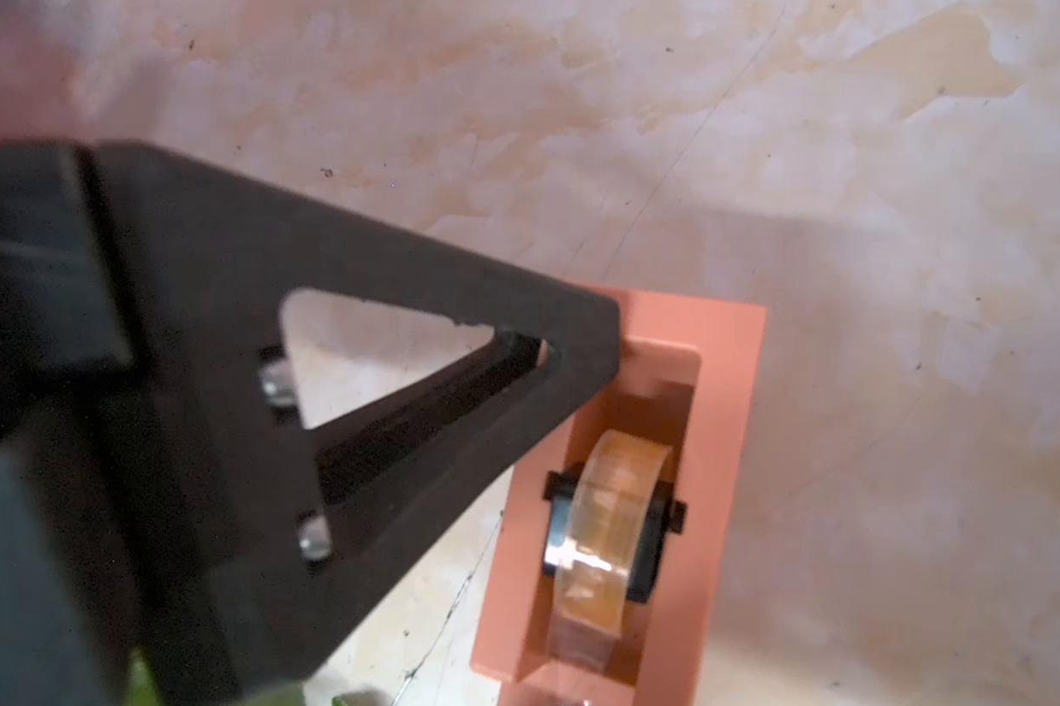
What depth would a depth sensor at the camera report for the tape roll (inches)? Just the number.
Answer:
4.5
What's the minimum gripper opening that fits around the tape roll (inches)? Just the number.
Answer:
0.6
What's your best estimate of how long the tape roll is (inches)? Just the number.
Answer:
1.8
